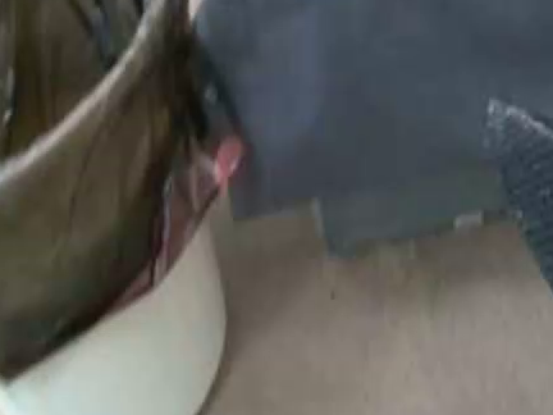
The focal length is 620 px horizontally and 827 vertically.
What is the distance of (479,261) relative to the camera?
0.542 metres

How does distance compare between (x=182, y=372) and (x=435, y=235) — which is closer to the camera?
(x=182, y=372)

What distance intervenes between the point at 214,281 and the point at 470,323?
0.650 ft

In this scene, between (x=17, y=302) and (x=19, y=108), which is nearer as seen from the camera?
(x=17, y=302)

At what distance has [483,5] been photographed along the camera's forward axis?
39.0 cm

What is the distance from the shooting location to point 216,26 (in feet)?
1.265

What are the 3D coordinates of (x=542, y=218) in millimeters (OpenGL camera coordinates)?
(43, -1, -111)

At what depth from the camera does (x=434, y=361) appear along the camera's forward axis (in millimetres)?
500

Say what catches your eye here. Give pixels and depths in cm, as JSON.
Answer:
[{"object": "trash can", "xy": [69, 240], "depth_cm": 34.1}]

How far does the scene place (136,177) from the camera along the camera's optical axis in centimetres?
36.3

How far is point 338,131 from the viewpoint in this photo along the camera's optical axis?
1.383 ft

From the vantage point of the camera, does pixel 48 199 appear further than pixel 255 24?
No

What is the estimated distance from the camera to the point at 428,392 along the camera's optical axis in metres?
0.487

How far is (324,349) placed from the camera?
0.520m

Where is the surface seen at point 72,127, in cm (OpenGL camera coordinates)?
(-10.5, 3.1, -30.7)

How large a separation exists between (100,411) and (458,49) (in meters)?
0.299

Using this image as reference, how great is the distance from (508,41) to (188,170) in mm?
208

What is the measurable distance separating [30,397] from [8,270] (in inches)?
4.25
